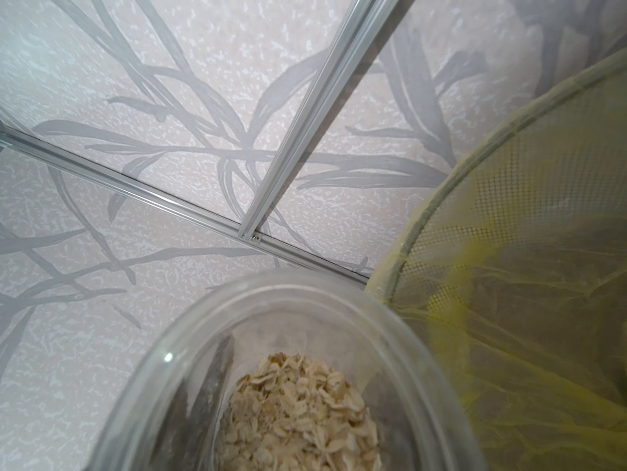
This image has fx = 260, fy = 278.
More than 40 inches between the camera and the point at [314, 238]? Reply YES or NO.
NO
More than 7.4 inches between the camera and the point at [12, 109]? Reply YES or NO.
YES
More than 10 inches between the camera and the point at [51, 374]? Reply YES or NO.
YES
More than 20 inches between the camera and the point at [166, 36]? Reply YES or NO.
NO
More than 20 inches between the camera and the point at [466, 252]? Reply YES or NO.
NO
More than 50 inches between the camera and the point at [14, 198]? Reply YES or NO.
NO
